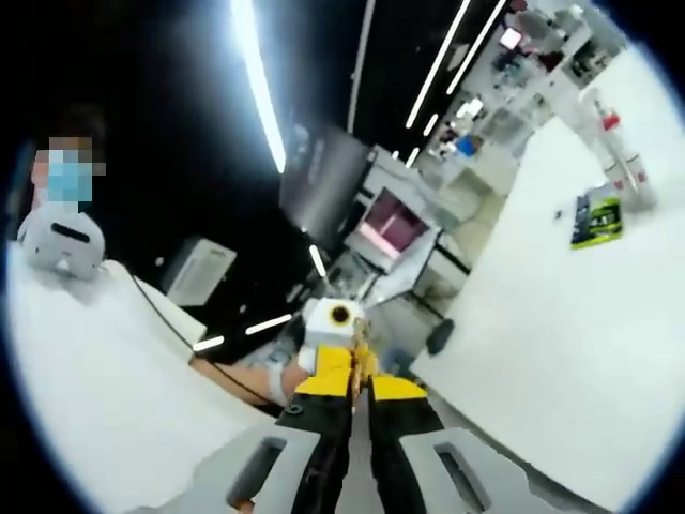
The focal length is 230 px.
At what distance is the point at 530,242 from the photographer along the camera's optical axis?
38.7 centimetres

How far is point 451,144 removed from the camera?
4.402m

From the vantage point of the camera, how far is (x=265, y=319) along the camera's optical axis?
5046 mm

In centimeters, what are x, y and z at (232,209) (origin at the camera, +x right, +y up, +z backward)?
(-154.1, 73.0, -246.2)

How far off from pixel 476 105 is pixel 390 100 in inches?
89.08

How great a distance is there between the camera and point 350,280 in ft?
18.115

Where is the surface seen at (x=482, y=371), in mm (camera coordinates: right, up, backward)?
(203, -166, -299)

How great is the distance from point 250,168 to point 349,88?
5.794 feet

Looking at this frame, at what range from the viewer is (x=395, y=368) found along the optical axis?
1.467 meters

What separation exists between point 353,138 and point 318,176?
0.245 metres

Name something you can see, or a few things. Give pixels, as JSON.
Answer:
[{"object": "table", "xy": [557, 353]}, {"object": "white headset", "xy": [62, 241]}]

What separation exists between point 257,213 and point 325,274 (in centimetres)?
291.1

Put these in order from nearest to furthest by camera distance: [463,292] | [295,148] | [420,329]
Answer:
[463,292]
[295,148]
[420,329]

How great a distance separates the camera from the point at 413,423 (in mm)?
61

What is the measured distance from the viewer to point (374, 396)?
0.083 meters

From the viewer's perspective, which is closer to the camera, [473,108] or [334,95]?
[334,95]

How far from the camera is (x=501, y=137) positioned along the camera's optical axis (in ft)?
4.555

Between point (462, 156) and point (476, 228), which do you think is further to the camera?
point (476, 228)
